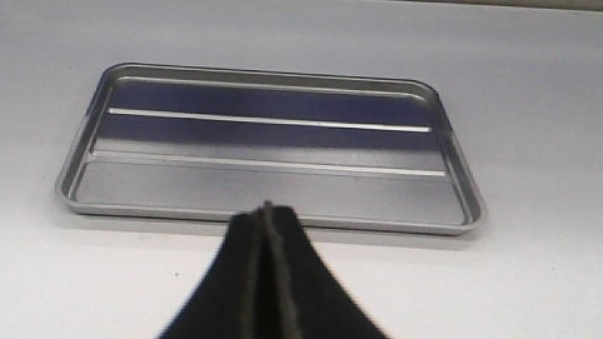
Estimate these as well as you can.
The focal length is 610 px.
The axial distance from the jaws to the bare tray at pixel (80,164) is 22.6 centimeters.
To be in line with the bare tray at pixel (80,164), the fingertips should slide 10.6 centimeters left.
